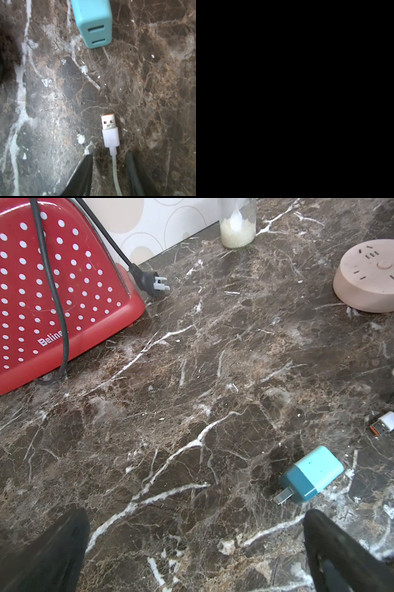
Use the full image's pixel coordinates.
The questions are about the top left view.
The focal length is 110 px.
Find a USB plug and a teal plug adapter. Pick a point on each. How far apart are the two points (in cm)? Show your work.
USB plug: at (109, 129), depth ≈ 10.3 cm
Teal plug adapter: at (94, 22), depth ≈ 7.7 cm
Gap in the image plane ≈ 7.7 cm
Depth gap = 10.3 - 7.7 = 2.6 cm
Straight-line distance = √(gap in the image plane² + depth gap²) = √(7.7² + 2.6²) = 8.1 cm
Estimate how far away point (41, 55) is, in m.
0.112
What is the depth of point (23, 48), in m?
0.113
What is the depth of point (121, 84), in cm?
11.0
